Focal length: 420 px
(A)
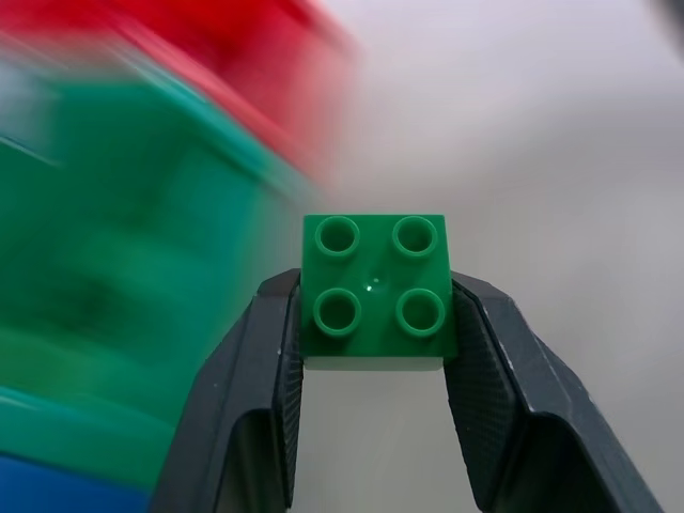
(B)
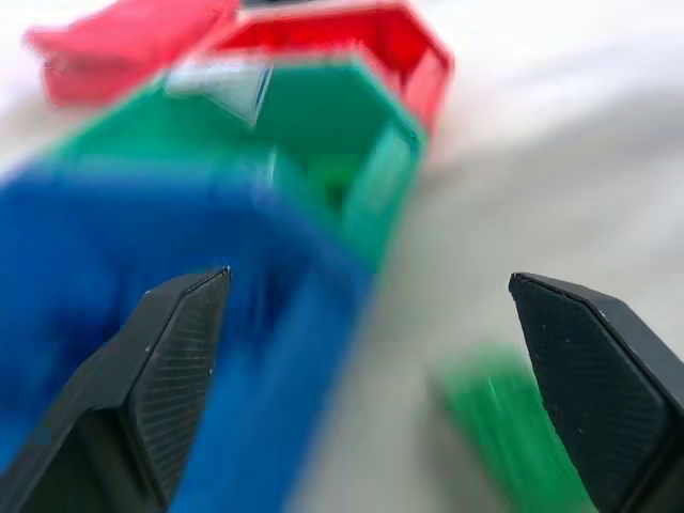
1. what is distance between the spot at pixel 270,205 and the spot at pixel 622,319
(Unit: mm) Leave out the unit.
107
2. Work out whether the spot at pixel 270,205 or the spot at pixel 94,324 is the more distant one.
spot at pixel 94,324
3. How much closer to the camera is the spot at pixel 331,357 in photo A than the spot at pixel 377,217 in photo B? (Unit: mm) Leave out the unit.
105
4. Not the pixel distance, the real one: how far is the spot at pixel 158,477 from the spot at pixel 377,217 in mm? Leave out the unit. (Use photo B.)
141
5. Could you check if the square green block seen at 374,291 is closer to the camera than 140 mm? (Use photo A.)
yes
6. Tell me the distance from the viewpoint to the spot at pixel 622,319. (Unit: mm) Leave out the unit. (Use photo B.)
70
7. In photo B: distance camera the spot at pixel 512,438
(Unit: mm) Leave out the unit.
127
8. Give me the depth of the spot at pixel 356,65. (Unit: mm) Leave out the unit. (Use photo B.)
232
